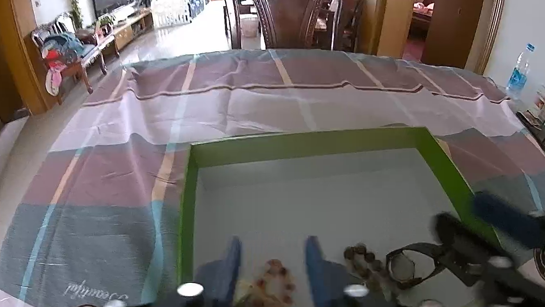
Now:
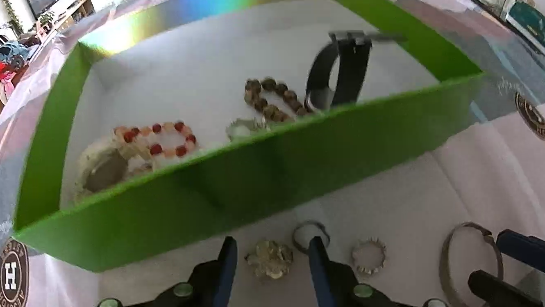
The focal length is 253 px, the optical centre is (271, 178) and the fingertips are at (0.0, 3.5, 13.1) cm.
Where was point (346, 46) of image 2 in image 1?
[437, 254]
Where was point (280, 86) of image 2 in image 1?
[369, 254]
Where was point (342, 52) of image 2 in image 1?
[434, 257]
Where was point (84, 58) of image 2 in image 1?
[195, 163]
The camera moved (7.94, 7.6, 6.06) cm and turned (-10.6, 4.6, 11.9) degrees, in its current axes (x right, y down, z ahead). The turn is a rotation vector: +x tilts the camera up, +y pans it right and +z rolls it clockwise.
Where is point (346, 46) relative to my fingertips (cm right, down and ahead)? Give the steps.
In image 1: (437, 254)
Lens distortion: too large to triangulate
Depth by eye: about 11.4 cm
Right of the camera: about 3.9 cm
Down from the camera: about -6.8 cm
Offset = (right, down, depth) - fingertips = (3.9, -6.8, 11.4) - (0.0, 3.5, 13.1) = (3.9, -10.3, -1.7) cm
If I closed now, would that point be between the fingertips? no
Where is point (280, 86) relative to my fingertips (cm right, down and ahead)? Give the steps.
In image 1: (369, 254)
Lens distortion: too large to triangulate
Depth by eye: about 19.2 cm
Right of the camera: about 0.7 cm
Down from the camera: about -7.4 cm
Offset = (right, down, depth) - fingertips = (0.7, -7.4, 19.2) - (0.0, 3.5, 13.1) = (0.7, -10.9, 6.1) cm
If I closed now, would that point be between the fingertips? no
